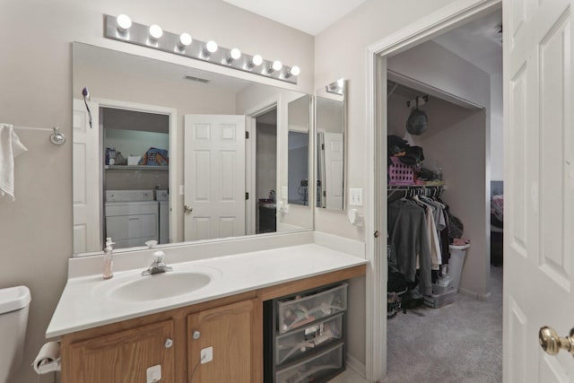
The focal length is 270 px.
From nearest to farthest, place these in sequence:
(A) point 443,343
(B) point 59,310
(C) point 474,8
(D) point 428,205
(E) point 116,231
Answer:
(B) point 59,310
(C) point 474,8
(E) point 116,231
(A) point 443,343
(D) point 428,205

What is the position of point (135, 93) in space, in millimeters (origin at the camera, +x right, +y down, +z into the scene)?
(-882, -571, 1585)

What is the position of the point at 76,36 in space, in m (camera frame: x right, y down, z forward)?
(-1.08, -0.80, 1.40)

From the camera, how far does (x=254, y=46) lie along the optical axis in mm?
1966

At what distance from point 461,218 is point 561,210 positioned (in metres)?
3.07

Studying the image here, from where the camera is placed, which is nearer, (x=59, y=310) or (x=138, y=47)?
(x=59, y=310)

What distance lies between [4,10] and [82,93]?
433mm

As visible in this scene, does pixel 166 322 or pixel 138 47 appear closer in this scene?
pixel 166 322

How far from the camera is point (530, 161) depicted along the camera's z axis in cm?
80

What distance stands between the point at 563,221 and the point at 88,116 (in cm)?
193

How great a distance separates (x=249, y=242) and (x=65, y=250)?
1035 mm

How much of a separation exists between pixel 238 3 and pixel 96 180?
1.45 metres

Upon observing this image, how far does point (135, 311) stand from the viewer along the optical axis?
3.43 ft

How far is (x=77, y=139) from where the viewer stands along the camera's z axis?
141cm

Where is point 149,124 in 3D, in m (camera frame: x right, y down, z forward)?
(-0.82, -0.40, 1.62)

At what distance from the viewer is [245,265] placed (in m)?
1.67

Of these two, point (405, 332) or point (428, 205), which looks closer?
point (405, 332)

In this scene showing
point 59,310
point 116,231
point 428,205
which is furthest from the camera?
point 428,205

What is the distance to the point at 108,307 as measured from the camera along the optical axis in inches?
42.8

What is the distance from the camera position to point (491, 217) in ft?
13.8

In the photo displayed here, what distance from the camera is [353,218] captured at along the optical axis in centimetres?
184

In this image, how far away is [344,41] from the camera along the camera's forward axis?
6.47 feet

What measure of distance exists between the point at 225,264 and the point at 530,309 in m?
1.41
